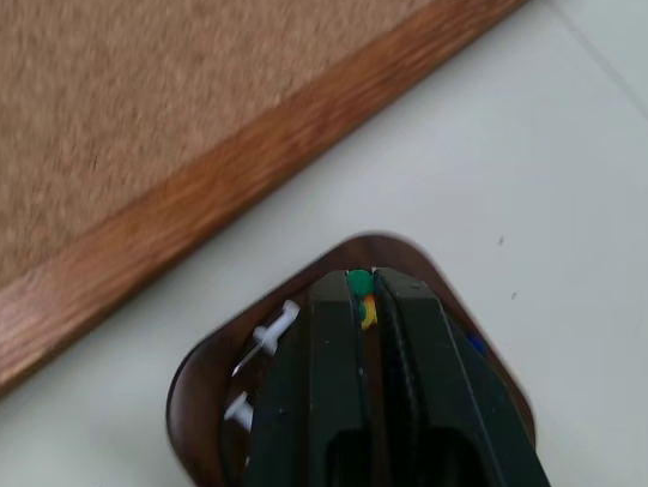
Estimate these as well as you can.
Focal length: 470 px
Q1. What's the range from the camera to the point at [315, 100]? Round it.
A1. ~14 cm.

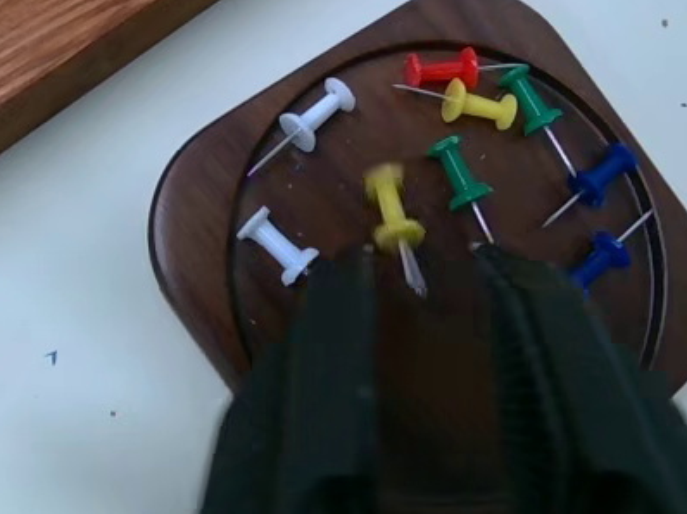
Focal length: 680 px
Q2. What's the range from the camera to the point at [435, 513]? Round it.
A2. ~11 cm.

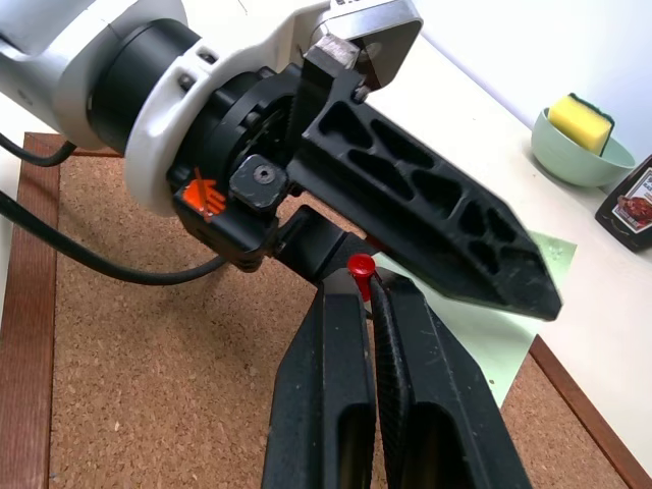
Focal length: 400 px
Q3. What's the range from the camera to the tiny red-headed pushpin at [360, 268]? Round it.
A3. ~9 cm.

